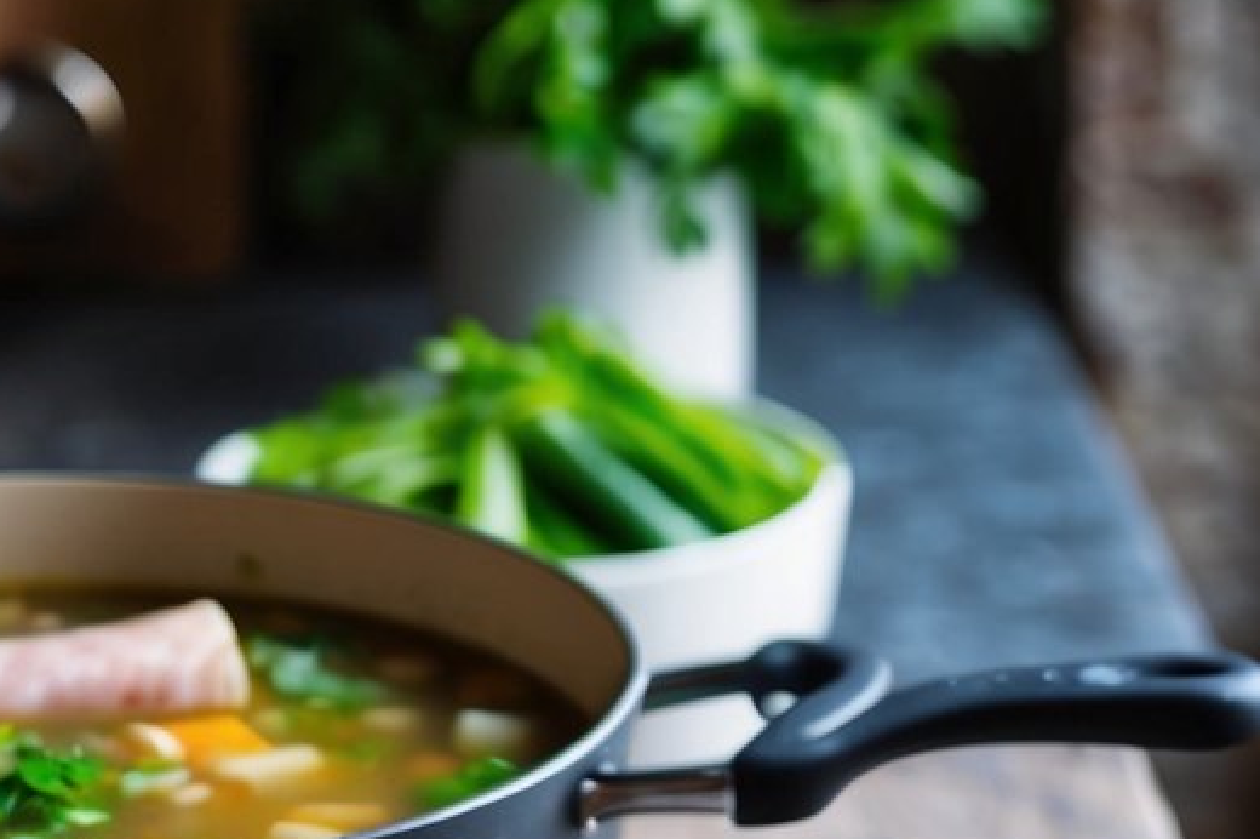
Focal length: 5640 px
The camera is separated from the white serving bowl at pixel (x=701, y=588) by 147 cm.
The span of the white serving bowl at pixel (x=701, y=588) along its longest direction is 17 cm.
